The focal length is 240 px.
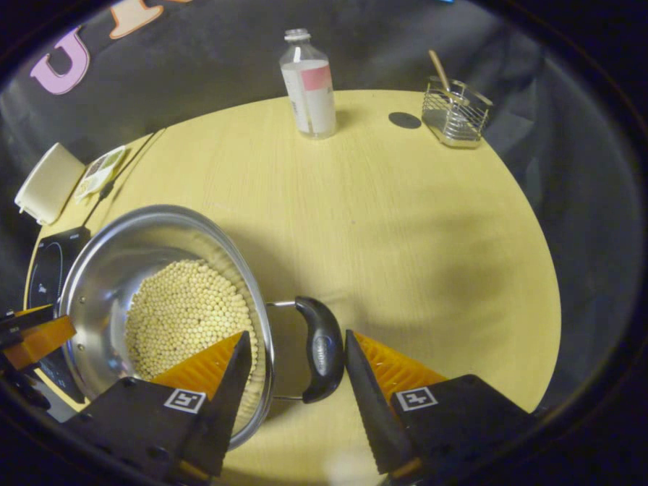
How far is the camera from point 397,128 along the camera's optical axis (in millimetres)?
315

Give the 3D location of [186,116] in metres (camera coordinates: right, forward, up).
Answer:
(-0.297, 0.378, 0.327)

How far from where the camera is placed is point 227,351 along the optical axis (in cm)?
10.9

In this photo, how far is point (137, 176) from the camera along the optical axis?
12.39 inches

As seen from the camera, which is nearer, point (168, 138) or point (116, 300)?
point (116, 300)

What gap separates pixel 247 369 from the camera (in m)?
0.12

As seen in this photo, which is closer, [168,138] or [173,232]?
[173,232]

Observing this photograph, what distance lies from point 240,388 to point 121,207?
38.9 cm

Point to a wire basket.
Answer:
[454, 111]

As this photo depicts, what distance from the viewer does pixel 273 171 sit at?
28.2 centimetres

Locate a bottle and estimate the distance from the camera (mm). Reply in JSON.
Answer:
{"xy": [309, 85], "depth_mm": 217}

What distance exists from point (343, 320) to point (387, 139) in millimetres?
280

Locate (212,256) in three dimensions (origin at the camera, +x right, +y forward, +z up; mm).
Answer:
(-100, 192, -14)

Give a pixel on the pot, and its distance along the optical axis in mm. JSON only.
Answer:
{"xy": [104, 285], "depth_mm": 175}

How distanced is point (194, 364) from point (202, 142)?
1.303 ft

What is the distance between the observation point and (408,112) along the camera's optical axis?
1.114 feet

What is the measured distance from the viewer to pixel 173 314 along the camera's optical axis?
0.19 metres

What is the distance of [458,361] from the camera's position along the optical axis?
0.17m

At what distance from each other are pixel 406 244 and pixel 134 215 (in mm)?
270

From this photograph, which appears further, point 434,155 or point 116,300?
point 434,155
